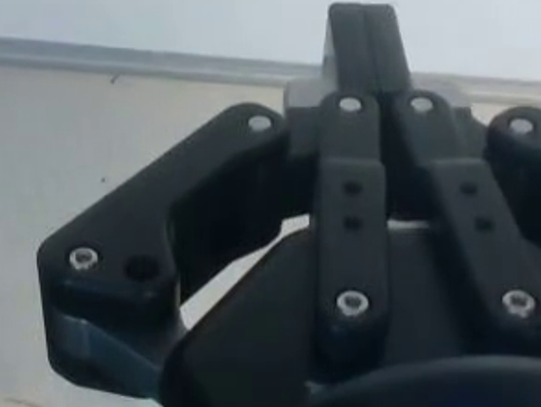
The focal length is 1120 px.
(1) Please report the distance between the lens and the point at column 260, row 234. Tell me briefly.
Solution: From the lens, the point at column 260, row 234 is about 18.7 centimetres away.
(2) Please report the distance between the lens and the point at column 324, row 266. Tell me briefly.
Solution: From the lens, the point at column 324, row 266 is about 13.9 centimetres away.
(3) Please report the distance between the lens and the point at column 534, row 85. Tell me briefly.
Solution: From the lens, the point at column 534, row 85 is about 58.5 centimetres away.
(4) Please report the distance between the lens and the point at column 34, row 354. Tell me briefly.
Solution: From the lens, the point at column 34, row 354 is about 75.1 centimetres away.
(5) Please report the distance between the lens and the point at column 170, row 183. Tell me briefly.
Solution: From the lens, the point at column 170, row 183 is about 16.8 centimetres away.
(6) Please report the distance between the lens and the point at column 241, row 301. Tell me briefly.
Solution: From the lens, the point at column 241, row 301 is about 14.6 centimetres away.
